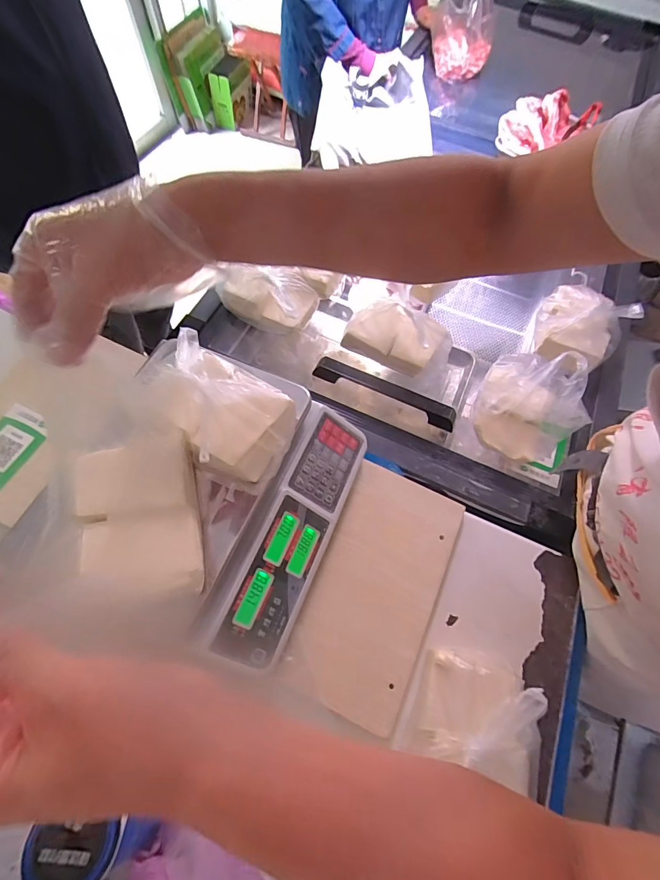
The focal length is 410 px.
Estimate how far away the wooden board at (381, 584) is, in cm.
53.3
